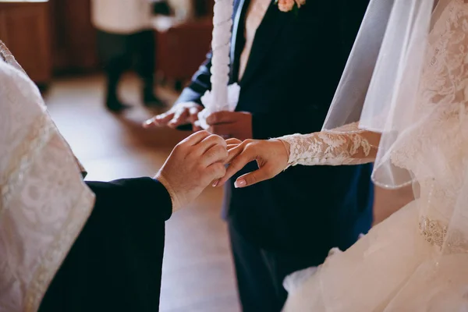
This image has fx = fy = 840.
When the point at (294, 1) and the point at (188, 184) are compared by camera distance, the farther is the point at (294, 1).
Measured from the camera, the lace sleeve located at (333, 147) is one hundred seventy-five centimetres away.
The distance from the camera to the point at (139, 231) is one hundred forty-eight centimetres.
